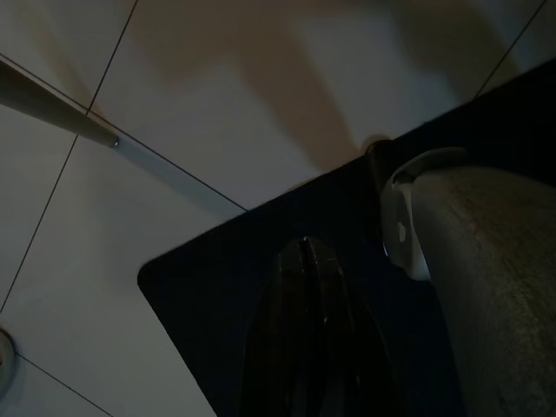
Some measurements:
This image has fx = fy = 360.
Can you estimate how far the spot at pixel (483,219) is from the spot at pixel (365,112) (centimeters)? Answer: Looks like 47.2 cm.
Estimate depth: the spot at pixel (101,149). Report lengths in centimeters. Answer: 63.1 cm from the camera.
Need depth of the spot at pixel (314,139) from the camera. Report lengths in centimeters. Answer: It's roughly 58.9 cm from the lens.
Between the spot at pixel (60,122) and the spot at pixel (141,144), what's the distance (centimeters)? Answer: It's about 17.9 cm.
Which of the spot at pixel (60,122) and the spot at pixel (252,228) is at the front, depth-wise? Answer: Should be the spot at pixel (60,122).
